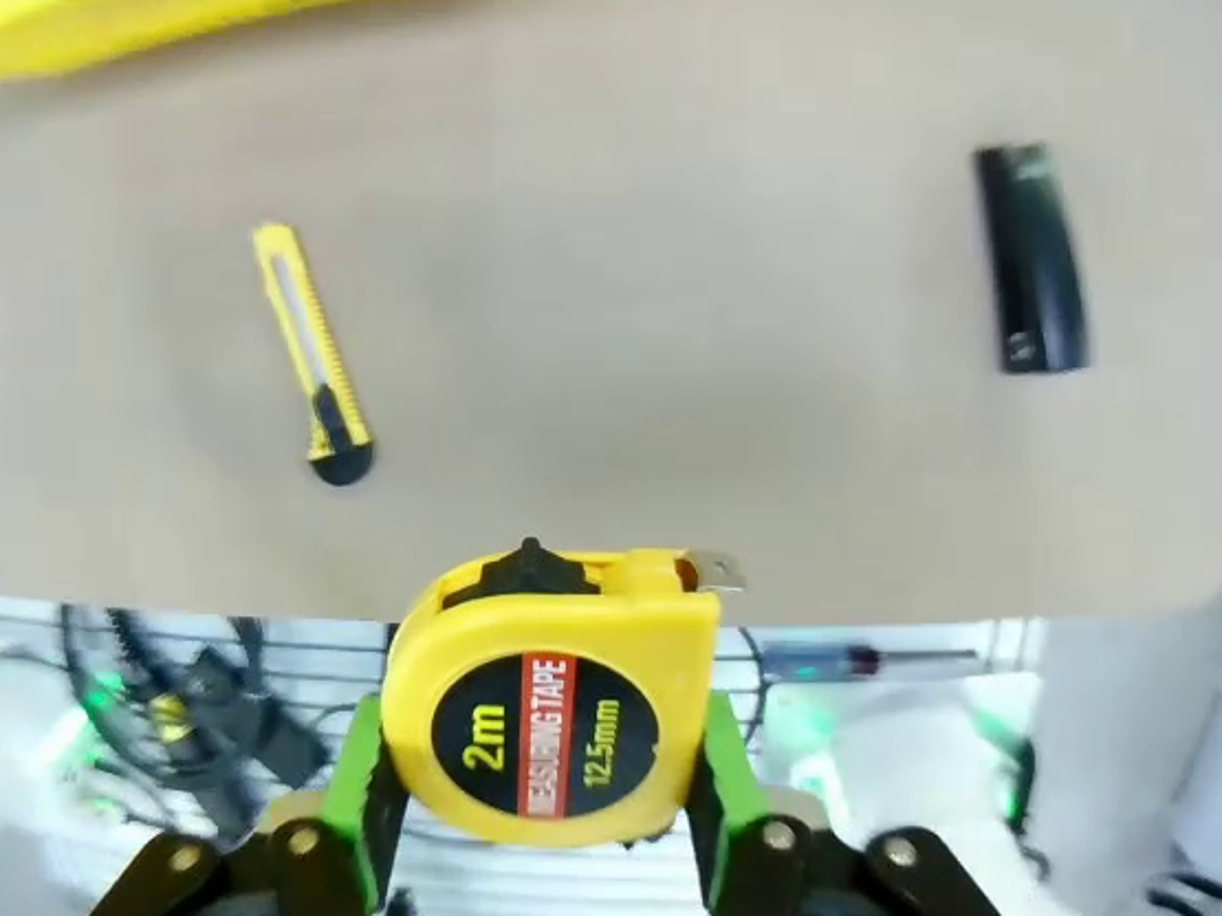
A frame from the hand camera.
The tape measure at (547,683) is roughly 4.9 centimeters across.
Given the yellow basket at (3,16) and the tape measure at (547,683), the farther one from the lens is the yellow basket.
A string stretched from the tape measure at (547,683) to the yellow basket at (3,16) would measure 29.4 centimeters.
